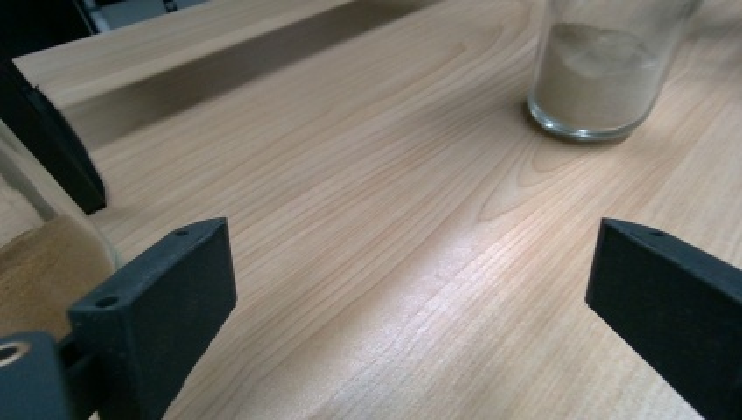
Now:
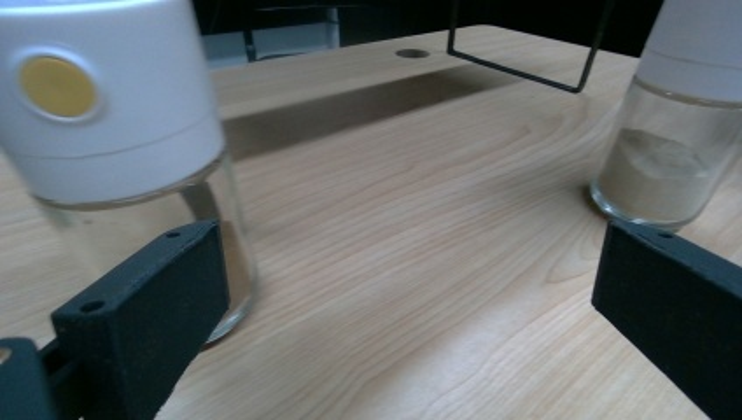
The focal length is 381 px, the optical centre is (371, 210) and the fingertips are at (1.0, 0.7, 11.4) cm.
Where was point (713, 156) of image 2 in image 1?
[659, 41]
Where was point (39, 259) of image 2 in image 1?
out of view
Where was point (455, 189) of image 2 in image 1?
[377, 128]
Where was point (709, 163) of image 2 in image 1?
[655, 50]
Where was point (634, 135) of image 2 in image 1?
[569, 30]
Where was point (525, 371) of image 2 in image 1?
[450, 335]
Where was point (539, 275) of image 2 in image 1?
[470, 214]
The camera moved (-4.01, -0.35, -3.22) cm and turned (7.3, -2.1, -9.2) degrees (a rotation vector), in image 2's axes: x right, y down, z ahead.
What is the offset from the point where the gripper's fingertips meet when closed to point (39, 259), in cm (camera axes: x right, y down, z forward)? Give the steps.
Same point in image 1: out of view, so can't triangulate
Estimated depth ≈ 19.4 cm
Right of the camera ≈ -17.1 cm
Down from the camera ≈ 2.5 cm
From the fingertips = (right, down, depth) - fingertips = (-17.1, 2.5, 19.4) - (1.0, 0.7, 11.4) = (-18.1, 1.8, 8.0) cm
Between the fingers? no
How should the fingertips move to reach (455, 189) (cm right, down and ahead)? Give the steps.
Same point in image 1: (377, 128)
Lens distortion: small
Corrected for the turn = (377, 128) rotated by (-7.3, 2.1, 9.2) degrees = (400, 180)
Disparity in x = 400 - 455 = -55 px
Pixels from centre = 400 - 371 = 29 px
Depth = (focal length · move right - pixels from centre · move ahead) / disparity = (381 · (-4.01) - 29 · (-3.22)) / (-55) = (-1527.81 - (-93.38)) / (-55) = -1434.43 / (-55) = 26.1 cm
Right of the camera = (x - centre x) · depth / focal length = (455 - 371) · 26.1 / 381 = 5.8 cm
Down from the camera = (y - centre y) · depth / focal length = (189 - 210) · 26.1 / 381 = -1.4 cm
From the fingertips = (right, down, depth) - fingertips = (5.8, -1.4, 26.1) - (1.0, 0.7, 11.4) = (4.8, -2.1, 14.7) cm
Between the fingers? no
